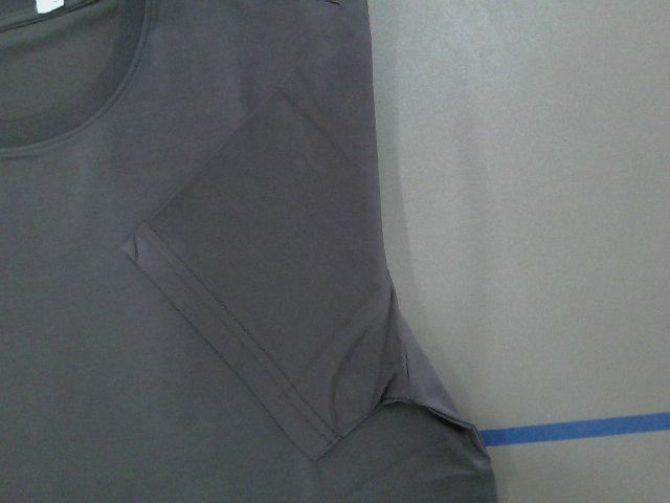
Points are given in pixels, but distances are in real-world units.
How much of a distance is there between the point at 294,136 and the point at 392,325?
125 millimetres

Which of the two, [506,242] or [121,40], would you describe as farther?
[121,40]

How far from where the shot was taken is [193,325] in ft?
0.971

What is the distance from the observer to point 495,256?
0.278 meters

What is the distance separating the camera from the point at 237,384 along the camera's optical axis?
29.4 cm

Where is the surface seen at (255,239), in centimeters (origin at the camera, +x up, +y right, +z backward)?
(0.6, -4.8, -29.2)

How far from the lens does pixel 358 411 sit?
0.925 ft

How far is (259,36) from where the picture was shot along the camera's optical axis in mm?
291

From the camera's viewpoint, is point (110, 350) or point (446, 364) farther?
point (110, 350)

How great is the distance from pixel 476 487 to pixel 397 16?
275mm

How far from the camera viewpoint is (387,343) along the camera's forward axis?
27.5 cm

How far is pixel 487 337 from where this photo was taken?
27.8cm

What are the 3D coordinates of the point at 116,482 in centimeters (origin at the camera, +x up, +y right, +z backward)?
(-14.6, -13.8, -30.3)

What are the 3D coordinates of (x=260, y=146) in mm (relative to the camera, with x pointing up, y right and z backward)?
(62, -46, -291)

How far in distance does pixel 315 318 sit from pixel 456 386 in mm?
91

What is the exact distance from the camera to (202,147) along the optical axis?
0.971ft

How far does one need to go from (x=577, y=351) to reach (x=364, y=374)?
0.121 metres

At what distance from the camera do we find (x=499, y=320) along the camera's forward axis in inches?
10.93

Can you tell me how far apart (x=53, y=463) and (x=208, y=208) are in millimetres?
193

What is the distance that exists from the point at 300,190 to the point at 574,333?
0.580ft
